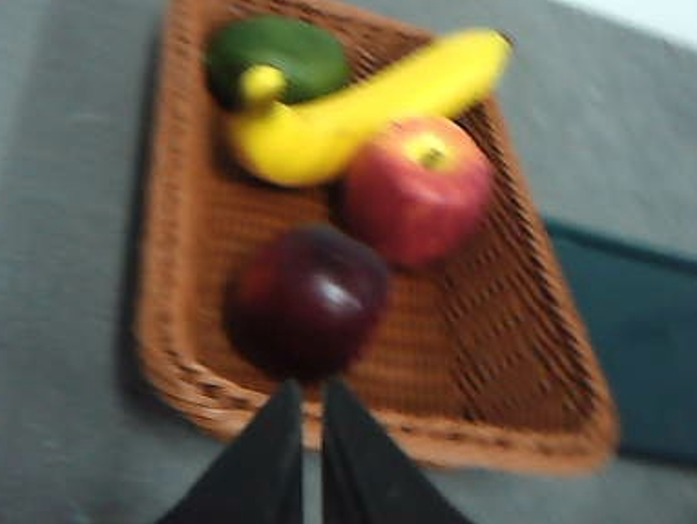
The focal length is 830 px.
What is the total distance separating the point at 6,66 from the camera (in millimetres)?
418

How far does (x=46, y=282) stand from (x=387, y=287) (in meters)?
0.143

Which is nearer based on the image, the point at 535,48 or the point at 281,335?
the point at 281,335

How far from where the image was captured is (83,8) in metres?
0.477

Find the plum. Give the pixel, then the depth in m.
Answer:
(307, 300), 0.319 m

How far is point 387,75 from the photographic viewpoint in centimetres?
44.5

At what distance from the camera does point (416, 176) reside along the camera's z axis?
1.250 ft

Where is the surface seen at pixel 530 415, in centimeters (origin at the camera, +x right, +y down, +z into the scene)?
(7.7, 6.5, 36.3)

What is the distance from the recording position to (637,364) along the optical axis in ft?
1.559

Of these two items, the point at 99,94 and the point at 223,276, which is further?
the point at 99,94

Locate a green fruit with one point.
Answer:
(272, 55)

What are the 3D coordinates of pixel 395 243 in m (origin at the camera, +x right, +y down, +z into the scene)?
(0.022, -0.009, 0.395)

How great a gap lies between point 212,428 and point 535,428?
0.148 m

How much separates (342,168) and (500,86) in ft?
0.844

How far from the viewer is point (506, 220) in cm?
42.3

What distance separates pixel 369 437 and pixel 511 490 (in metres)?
0.299

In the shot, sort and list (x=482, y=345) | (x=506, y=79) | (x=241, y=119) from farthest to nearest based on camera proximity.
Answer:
1. (x=506, y=79)
2. (x=482, y=345)
3. (x=241, y=119)

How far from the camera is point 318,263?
323 mm

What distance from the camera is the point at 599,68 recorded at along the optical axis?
2.415ft
